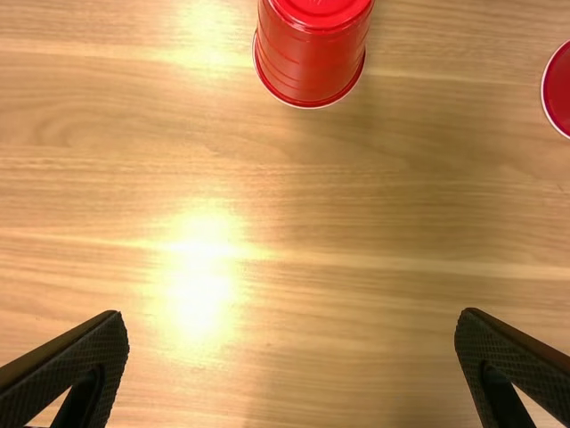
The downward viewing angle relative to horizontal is 85°.
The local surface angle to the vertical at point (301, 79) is 7°.
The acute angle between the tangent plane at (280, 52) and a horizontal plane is 83°.
